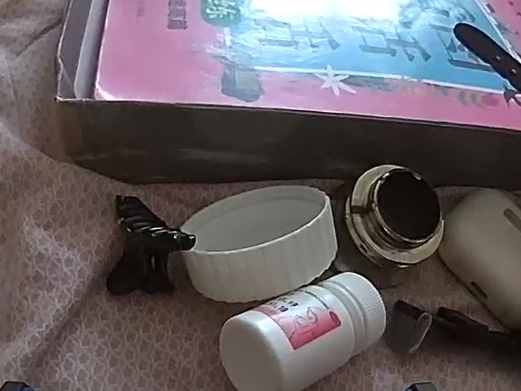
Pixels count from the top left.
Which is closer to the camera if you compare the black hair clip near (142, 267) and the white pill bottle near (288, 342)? The white pill bottle.
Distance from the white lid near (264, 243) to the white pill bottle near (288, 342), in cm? Approximately 3.3 centimetres.
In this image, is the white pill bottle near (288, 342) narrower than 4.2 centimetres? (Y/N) Y.
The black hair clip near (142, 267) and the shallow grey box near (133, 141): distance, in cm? Approximately 4.4 centimetres.
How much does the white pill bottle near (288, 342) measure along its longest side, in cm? Approximately 5.2 centimetres.
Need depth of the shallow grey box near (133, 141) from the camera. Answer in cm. Approximately 18.1 centimetres.
